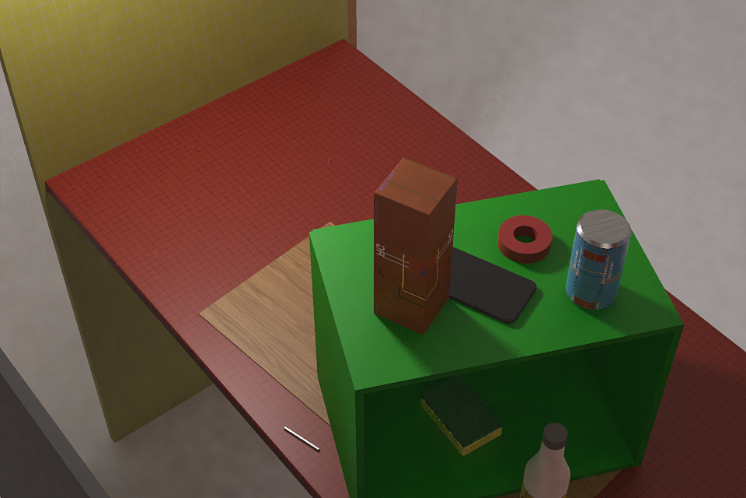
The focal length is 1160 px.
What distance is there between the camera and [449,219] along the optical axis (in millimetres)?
1369

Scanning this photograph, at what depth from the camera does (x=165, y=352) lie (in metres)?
2.648

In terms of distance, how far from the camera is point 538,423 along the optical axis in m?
1.739

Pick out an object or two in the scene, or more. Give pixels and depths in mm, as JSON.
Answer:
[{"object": "phone", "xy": [489, 287], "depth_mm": 1496}, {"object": "can", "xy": [597, 259], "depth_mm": 1408}]

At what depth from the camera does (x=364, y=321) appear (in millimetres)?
1467

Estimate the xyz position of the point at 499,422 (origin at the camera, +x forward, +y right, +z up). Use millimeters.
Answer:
(1707, 186, -254)

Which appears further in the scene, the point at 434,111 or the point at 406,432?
the point at 434,111

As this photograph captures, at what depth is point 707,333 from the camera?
6.150ft

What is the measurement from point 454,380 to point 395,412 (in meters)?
0.101

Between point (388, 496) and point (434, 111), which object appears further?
point (434, 111)

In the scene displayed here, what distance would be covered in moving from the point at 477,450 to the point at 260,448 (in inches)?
43.57

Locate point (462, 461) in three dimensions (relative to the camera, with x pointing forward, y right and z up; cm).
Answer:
(169.5, 13.1, -30.9)

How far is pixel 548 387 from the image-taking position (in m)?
1.785

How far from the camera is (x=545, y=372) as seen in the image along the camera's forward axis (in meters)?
1.805

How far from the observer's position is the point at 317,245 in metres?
1.557

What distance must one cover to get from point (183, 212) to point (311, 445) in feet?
1.802

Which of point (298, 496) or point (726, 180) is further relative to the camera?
point (726, 180)

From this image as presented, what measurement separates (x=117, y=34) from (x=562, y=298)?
97.6cm
